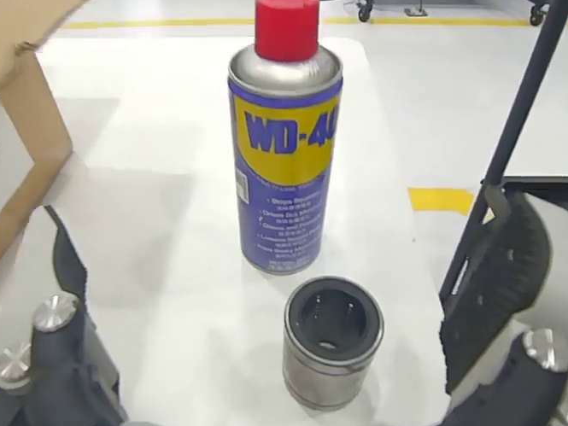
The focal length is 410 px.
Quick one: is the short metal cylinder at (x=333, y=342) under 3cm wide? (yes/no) no
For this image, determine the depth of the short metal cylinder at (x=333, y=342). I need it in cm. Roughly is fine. 22cm.
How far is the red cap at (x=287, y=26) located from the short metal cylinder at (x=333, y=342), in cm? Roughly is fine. Around 16cm.
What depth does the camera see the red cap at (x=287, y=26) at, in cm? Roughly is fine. I'd say 20cm.
